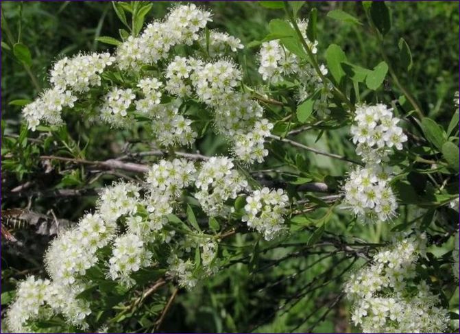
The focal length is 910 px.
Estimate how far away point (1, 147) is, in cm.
58.0
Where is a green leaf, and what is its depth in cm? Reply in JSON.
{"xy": [335, 62], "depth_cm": 44.9}
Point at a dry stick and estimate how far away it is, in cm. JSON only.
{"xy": [104, 164], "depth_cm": 58.6}
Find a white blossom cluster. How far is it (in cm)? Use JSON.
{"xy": [374, 155], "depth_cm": 43.9}
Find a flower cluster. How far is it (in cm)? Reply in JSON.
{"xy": [162, 37], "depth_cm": 47.1}
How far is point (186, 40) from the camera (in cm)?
47.3
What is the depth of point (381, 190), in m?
0.43
